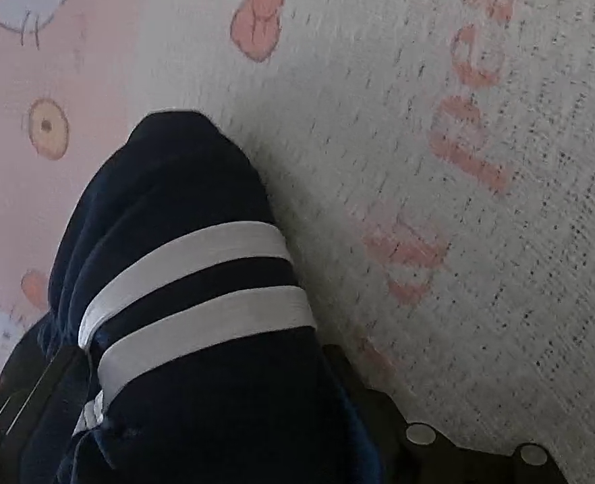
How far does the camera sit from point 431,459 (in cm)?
7.6

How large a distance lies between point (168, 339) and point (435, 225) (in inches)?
2.89

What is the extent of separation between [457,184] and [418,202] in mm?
13

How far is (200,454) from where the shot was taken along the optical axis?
3.51 inches

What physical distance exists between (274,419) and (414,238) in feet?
0.19

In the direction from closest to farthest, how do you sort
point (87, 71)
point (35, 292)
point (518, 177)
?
point (518, 177) → point (87, 71) → point (35, 292)

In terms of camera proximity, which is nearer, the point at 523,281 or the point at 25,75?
the point at 523,281

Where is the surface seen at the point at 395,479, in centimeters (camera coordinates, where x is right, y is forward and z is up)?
(2.3, 7.6, -4.8)

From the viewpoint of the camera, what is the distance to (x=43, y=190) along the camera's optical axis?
0.46 m

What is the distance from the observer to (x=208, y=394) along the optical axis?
94mm

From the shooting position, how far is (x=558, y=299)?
0.252 ft

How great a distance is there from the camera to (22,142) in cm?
41.7

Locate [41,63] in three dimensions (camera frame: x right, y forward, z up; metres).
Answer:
(-0.273, 0.367, 0.202)

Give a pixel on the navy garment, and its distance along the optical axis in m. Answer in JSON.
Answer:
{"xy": [191, 380], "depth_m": 0.095}

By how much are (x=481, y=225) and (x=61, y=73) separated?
1.464 ft

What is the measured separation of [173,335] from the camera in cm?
10.0

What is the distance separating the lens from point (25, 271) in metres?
0.53
